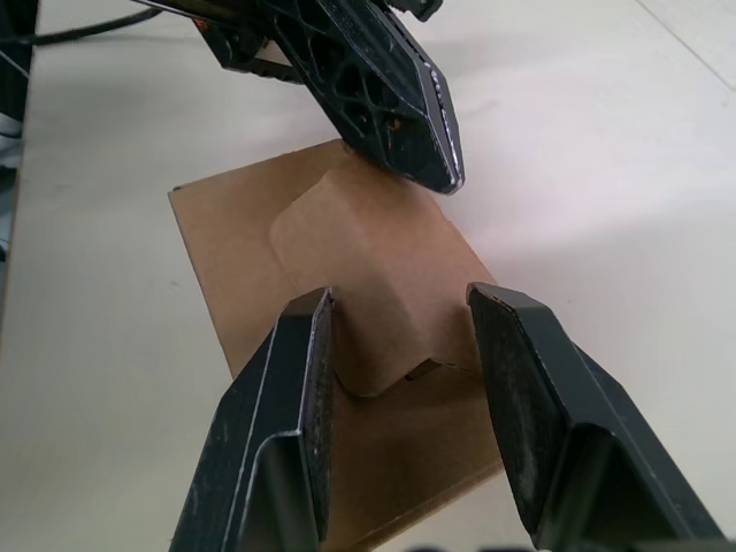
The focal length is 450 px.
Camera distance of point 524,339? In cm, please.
6.9 cm
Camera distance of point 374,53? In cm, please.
10.4 cm
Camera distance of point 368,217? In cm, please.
10.6 cm
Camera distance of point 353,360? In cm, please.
9.5 cm
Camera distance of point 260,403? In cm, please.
6.3 cm
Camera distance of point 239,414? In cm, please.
6.2 cm
